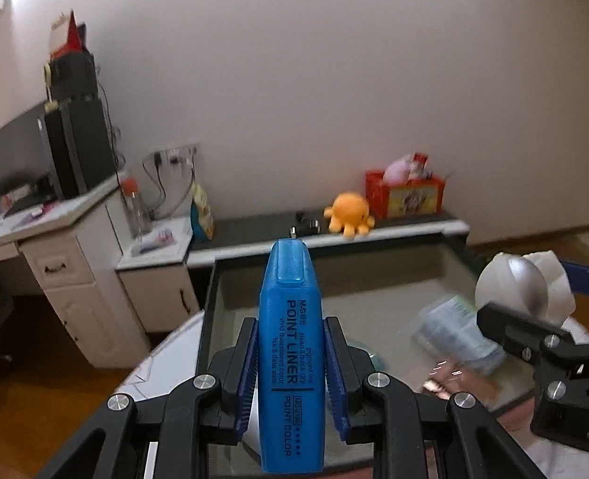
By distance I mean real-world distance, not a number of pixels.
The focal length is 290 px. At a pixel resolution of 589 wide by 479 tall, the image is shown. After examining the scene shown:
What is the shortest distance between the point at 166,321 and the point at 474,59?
195.9 centimetres

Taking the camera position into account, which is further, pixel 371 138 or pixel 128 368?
pixel 371 138

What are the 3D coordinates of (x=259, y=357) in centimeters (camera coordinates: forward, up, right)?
(9.8, -4.2, -1.2)

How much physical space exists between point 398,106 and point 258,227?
846mm

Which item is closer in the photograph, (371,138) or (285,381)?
(285,381)

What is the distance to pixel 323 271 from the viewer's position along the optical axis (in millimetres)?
320

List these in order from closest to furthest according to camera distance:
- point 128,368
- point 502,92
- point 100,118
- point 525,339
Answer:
point 525,339
point 100,118
point 128,368
point 502,92

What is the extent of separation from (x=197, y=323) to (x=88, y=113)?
3.458 ft

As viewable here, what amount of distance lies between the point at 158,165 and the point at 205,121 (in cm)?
28.3

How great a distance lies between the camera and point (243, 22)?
3.076 ft

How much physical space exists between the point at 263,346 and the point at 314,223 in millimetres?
1038

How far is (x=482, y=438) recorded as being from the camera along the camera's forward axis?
0.158ft

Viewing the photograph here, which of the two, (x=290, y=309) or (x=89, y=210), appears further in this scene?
(x=89, y=210)

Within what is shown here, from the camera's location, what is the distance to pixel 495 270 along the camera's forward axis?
0.381 ft

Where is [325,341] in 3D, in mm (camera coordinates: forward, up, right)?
(100, -37, 12)

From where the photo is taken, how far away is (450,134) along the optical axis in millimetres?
1262

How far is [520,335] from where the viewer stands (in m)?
0.085

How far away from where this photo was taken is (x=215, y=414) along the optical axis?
6.5cm

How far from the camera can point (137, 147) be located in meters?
1.112

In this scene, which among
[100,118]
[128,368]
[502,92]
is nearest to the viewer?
[100,118]

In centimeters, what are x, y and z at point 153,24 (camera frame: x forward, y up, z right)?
(87.0, 92.5, -58.7)

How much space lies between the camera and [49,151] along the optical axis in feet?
2.446

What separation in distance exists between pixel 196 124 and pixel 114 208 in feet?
1.608
